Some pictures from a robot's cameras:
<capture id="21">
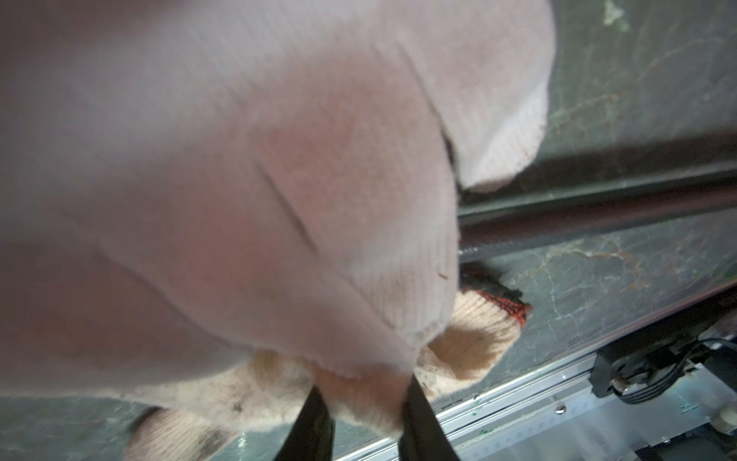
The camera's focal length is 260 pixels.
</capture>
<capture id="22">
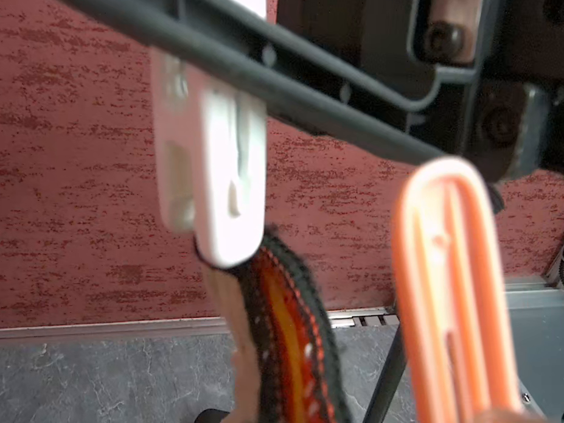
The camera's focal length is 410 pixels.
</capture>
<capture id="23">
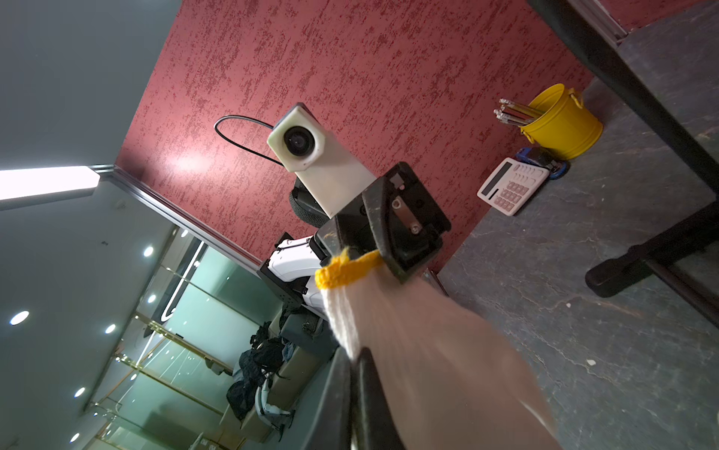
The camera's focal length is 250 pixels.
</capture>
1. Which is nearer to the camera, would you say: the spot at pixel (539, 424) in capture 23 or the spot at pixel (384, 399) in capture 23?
the spot at pixel (384, 399) in capture 23
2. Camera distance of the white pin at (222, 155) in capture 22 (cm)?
~7.1cm
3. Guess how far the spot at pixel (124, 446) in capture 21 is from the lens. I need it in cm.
~11.9cm
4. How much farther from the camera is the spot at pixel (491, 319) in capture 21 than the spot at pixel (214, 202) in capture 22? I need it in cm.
2.9cm
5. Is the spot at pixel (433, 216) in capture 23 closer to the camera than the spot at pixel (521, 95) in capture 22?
no
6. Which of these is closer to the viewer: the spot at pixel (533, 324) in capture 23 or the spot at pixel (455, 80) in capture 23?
the spot at pixel (533, 324) in capture 23
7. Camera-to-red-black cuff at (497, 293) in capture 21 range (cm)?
~10.2cm
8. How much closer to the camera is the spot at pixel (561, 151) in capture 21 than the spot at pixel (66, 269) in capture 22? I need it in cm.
43.0cm
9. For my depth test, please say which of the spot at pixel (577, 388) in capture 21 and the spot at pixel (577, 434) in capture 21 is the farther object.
the spot at pixel (577, 434) in capture 21
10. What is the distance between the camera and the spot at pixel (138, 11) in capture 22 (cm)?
~5.0cm
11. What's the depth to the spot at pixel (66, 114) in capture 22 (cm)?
~41.4cm
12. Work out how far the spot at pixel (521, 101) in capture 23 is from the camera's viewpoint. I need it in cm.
~68.2cm
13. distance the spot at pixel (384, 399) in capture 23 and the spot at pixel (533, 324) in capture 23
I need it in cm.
~45.4cm
